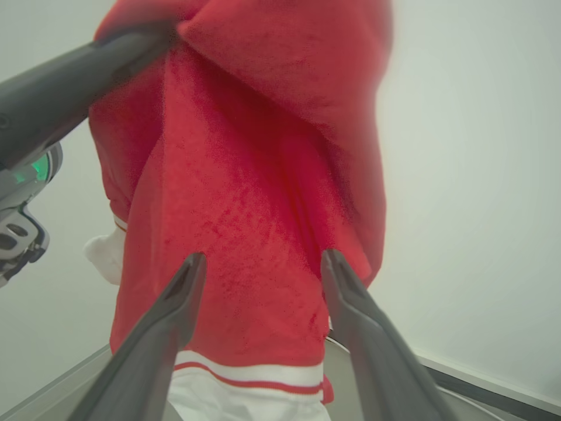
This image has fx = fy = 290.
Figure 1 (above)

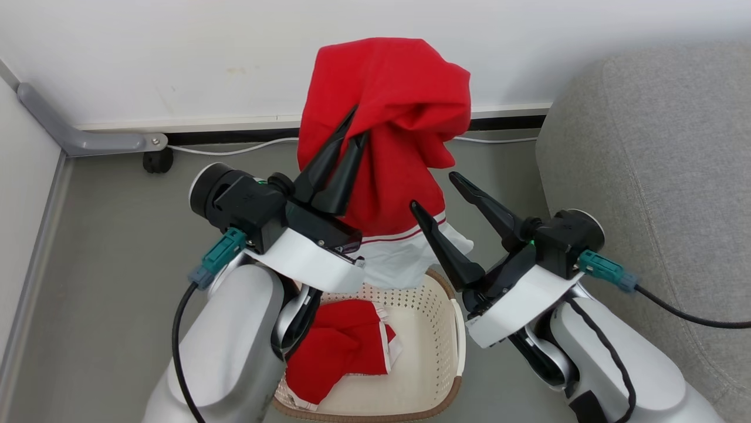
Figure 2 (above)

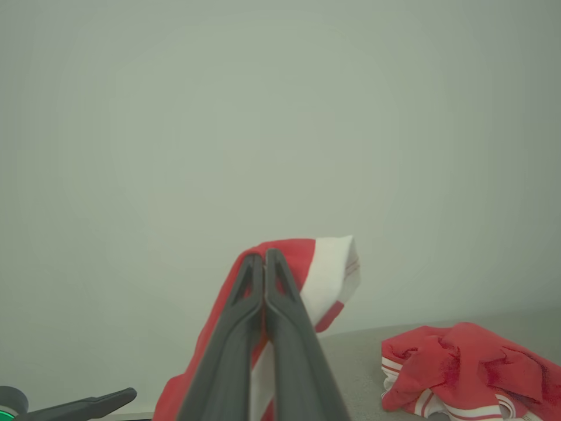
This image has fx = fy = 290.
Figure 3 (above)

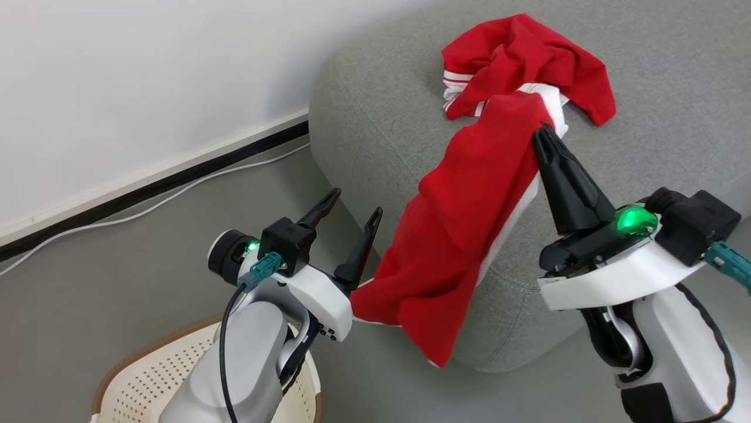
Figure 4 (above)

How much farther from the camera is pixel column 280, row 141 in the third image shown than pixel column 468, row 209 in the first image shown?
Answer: 15.1 centimetres
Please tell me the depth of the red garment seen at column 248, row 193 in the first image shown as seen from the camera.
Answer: 12.9 centimetres
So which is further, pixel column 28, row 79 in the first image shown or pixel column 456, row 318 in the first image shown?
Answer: Pixel column 456, row 318 in the first image shown
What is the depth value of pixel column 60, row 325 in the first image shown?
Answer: 62.3 centimetres
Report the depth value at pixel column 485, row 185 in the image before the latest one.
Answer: 70.7 centimetres
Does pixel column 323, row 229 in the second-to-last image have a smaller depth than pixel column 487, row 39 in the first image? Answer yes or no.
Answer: No
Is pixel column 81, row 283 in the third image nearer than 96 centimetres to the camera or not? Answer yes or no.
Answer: Yes
